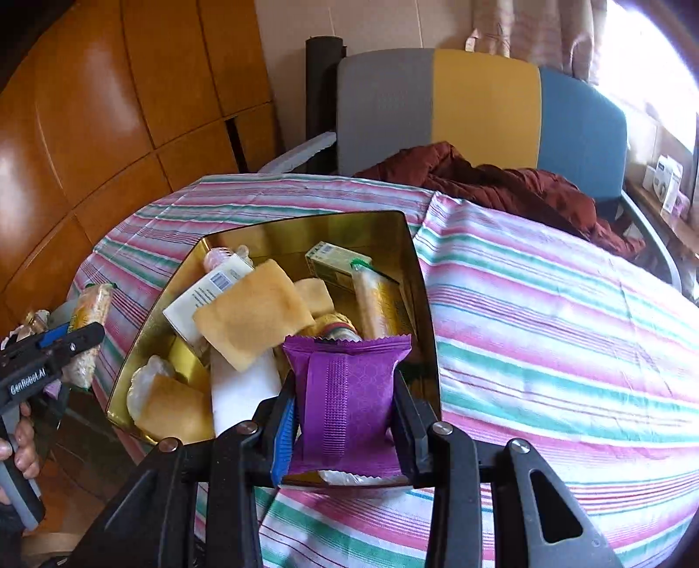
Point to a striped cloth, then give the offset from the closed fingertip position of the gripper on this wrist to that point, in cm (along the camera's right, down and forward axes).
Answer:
[546, 328], offset (22.0, -1.1, 10.1)

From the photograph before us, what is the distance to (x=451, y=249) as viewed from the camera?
32.6 centimetres

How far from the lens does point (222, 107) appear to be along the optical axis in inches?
34.76

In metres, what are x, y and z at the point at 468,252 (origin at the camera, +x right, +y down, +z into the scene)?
(0.161, -0.067, 0.314)

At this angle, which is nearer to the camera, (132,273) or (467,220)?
(467,220)

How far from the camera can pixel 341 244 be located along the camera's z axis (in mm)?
338

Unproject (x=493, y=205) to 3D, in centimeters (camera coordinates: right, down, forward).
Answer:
(29.8, -19.7, 45.0)

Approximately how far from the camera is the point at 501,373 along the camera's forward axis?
20.6 centimetres

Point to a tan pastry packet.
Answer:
(254, 319)

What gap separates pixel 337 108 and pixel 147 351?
104.8cm

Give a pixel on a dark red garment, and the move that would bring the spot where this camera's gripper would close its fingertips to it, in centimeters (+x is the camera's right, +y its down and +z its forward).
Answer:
(503, 184), offset (33.2, -28.8, 31.9)

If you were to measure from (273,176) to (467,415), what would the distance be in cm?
63.7

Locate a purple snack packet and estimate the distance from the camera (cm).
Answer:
[345, 393], 9.4 cm

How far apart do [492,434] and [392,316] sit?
130 mm

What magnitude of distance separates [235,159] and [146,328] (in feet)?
3.82

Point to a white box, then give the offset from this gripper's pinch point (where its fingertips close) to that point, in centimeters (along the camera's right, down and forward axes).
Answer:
(205, 293), offset (-12.9, -4.7, 9.8)

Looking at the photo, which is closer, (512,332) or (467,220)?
(512,332)

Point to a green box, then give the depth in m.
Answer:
(332,262), 0.281 m

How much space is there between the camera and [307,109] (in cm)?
95.9

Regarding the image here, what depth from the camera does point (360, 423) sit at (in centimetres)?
9.1

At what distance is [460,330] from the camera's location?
24.2 centimetres

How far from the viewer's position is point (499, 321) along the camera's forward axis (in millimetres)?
244

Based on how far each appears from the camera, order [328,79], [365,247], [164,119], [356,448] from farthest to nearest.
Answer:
[328,79] > [164,119] > [365,247] > [356,448]
